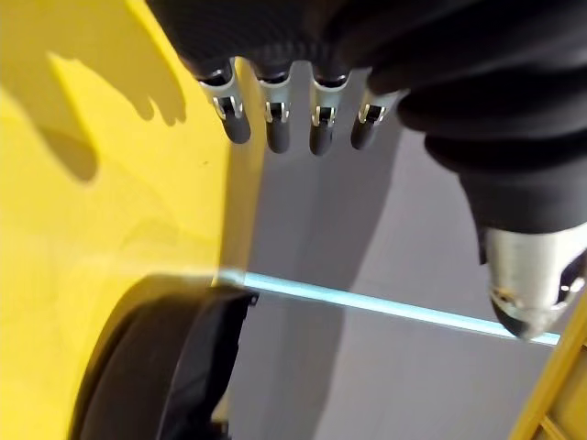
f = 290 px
Q1. Calculate the distance from the point at (x=7, y=91) to the point at (x=380, y=345). Report lengths in metres. Number only.
A1. 0.907

Q2. Calculate the distance from the point at (x=505, y=247) to the point at (x=62, y=282). Report lengths in metres. Number only.
A2. 0.185

Q3. Calculate the distance from the point at (x=504, y=302) to the point at (x=329, y=120). Report lengths in metres. Number only.
A3. 0.119

Q4. From the camera, how far is the point at (x=364, y=400)? Report lengths in metres. Number only.
A4. 0.909

